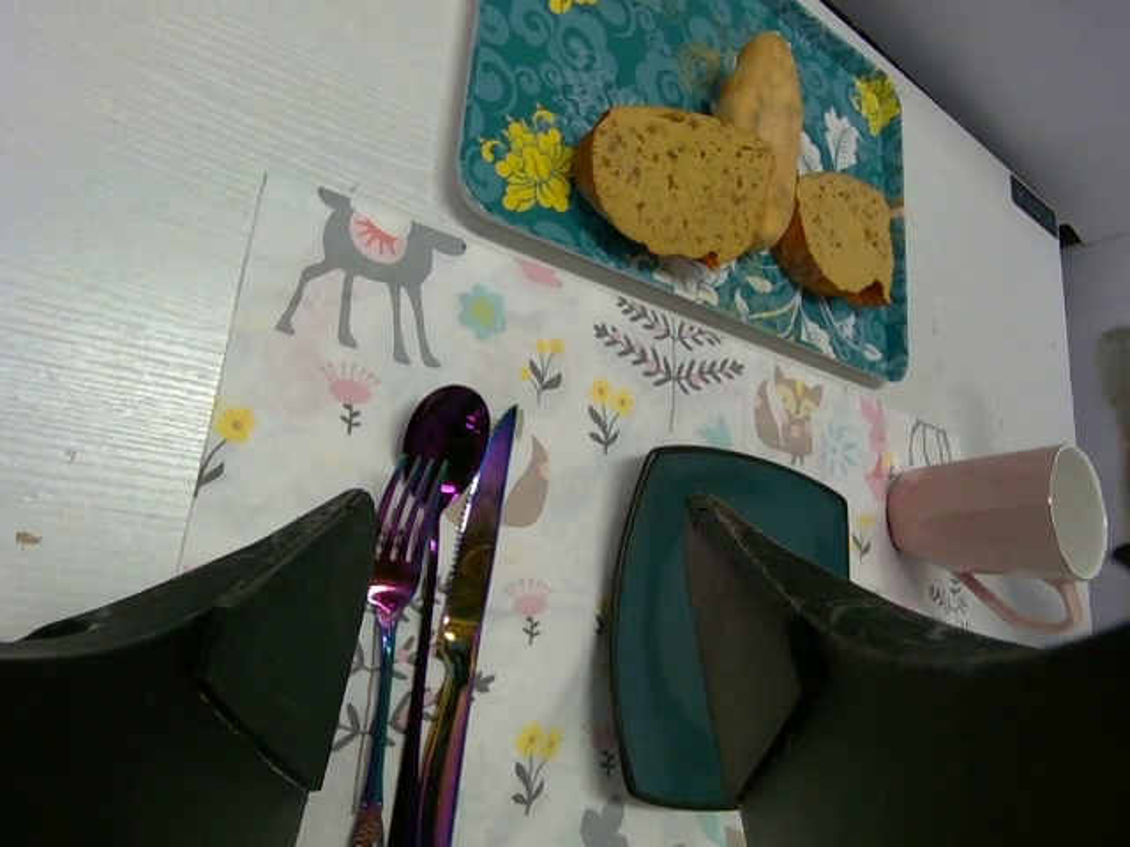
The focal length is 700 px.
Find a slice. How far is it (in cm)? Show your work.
Location: (677, 177)
Edge pixels: (654, 252), (686, 111)
Apparent size = √((686 - 654)² + (252 - 111)²) = 145 px
Actual size ≈ 7.8 cm
Distance from the camera = focal length × actual size / apparent size = 700 × 7.8 / 145 = 37.7 cm
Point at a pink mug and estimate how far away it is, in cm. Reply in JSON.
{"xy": [1014, 512], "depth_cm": 41.8}
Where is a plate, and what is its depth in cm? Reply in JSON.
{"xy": [555, 62], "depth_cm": 38.0}
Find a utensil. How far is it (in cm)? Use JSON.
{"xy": [468, 590], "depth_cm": 31.0}
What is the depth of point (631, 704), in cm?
32.6
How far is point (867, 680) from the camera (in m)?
0.061
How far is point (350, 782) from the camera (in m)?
0.271
